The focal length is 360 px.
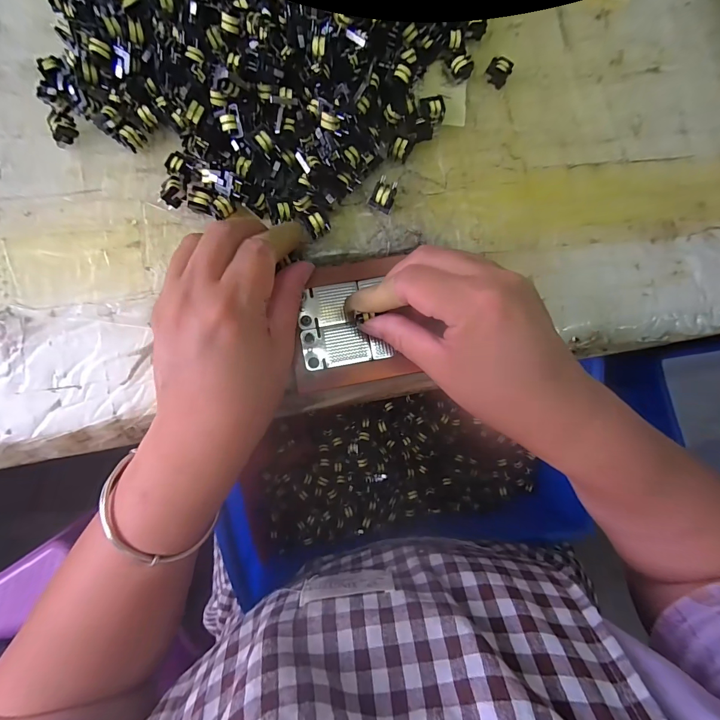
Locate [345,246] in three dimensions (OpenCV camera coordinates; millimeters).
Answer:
(-9, -71, 226)

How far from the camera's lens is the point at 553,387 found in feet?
0.55

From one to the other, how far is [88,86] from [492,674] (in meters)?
0.38

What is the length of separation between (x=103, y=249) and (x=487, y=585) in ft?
0.98

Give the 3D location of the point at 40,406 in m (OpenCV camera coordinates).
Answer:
(-0.185, 0.027, 0.210)

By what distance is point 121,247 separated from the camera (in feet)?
0.72

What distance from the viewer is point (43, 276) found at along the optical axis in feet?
0.70

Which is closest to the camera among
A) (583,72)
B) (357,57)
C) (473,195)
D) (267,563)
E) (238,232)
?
(238,232)

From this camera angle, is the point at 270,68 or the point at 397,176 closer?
the point at 270,68

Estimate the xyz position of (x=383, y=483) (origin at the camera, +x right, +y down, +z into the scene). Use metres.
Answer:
(0.024, 0.125, 0.367)

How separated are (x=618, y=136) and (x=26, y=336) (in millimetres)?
406

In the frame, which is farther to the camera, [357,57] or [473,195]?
[473,195]

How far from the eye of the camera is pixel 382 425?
36.7cm

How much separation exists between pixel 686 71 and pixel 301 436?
433 mm

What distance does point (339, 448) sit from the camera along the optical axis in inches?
14.76

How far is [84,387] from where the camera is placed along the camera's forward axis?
0.21 m

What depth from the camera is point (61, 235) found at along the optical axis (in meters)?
0.22

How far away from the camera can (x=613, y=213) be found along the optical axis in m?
0.25

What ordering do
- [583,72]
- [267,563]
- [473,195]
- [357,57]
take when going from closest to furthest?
1. [357,57]
2. [473,195]
3. [583,72]
4. [267,563]

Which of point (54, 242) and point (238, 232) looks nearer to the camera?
point (238, 232)

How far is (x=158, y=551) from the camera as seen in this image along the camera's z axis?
186 mm

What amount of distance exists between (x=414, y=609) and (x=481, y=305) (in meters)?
0.16

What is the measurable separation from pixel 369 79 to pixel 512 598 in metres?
0.31
